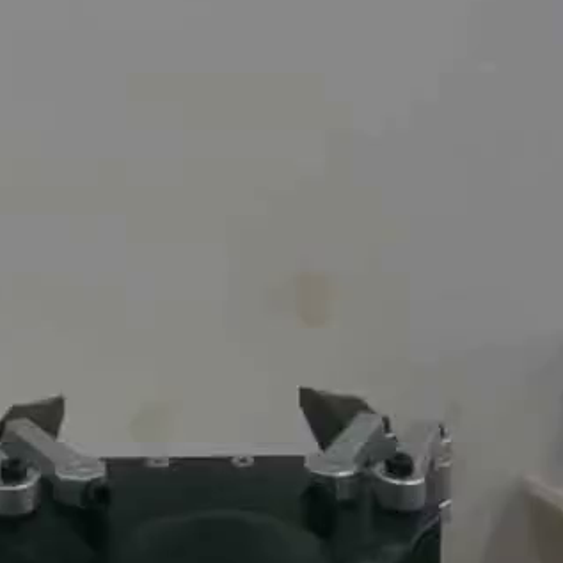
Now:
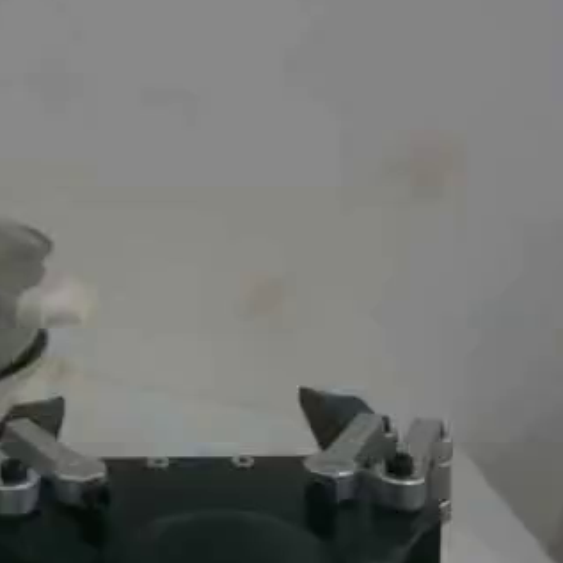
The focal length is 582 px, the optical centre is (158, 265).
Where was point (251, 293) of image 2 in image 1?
[142, 414]
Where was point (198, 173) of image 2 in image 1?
[90, 289]
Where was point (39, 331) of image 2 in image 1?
out of view
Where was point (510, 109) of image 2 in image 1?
[382, 242]
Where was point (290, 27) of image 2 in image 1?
[183, 156]
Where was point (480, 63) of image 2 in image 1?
[354, 199]
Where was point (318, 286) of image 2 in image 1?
[209, 407]
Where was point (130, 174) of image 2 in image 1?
[22, 288]
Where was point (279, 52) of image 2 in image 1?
[172, 178]
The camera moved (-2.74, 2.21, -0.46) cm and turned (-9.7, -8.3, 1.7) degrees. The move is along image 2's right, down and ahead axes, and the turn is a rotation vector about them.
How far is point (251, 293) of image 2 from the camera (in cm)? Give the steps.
In image 1: (142, 414)
Lens distortion: small
Without the rotation = (142, 414) rotated by (9.7, 8.3, -1.7) degrees = (229, 312)
Parallax in x = 229 - 251 = -22 px
Pixels from centre = 229 - 158 = 71 px
Depth = (focal length × move right - pixels from centre × move ahead) / parallax = (582 × (-2.74) - 71 × (-0.46)) / (-22) = (-1594.68 - (-32.66)) / (-22) = -1562.02 / (-22) = 71.0 cm
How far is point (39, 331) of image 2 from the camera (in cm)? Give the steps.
In image 1: out of view, so can't triangulate
Estimated depth ≈ 38.2 cm
